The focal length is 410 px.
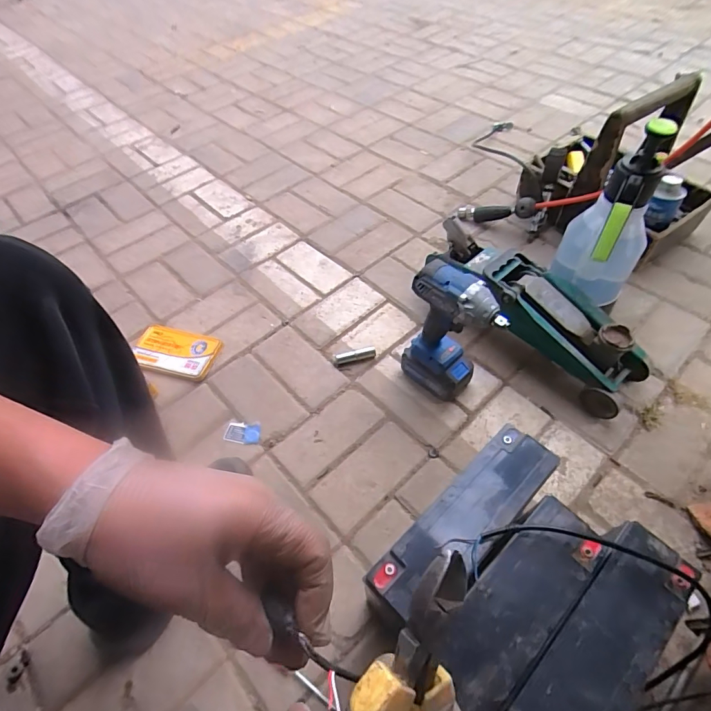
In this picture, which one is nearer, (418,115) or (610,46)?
(418,115)

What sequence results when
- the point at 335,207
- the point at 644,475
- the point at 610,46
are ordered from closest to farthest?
the point at 644,475
the point at 335,207
the point at 610,46

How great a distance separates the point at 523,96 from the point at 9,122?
5.972 ft

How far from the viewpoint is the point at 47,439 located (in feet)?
0.662

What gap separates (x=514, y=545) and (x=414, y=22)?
7.693 feet

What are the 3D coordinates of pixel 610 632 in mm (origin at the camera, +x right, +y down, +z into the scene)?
(238, 259, 388)

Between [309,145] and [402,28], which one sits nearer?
[309,145]

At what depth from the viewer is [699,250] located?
918mm

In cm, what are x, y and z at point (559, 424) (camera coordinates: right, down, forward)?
(34.1, 11.4, 69.2)

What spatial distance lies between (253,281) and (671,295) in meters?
0.879

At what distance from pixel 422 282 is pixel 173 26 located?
247.7 cm

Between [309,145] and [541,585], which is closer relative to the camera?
[541,585]

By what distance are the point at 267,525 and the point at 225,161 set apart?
1304 mm

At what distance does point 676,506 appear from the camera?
23.95 inches

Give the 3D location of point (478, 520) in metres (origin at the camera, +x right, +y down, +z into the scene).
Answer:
(0.134, 0.179, 0.451)

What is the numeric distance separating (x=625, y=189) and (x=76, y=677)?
1004 mm

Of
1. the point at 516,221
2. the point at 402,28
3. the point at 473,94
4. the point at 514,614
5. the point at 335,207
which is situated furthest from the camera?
the point at 402,28

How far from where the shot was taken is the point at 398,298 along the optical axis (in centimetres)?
88.6

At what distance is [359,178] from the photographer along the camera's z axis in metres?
1.153

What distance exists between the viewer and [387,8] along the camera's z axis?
2.182m

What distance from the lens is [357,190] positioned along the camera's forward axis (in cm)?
112.6

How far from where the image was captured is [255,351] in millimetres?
810

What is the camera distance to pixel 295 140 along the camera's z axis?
4.263ft
